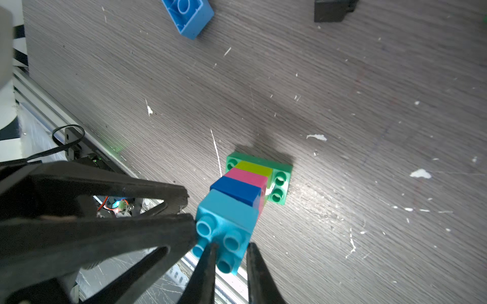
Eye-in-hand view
fingertips to the blue square brick @ (246,192) ... 1.3in
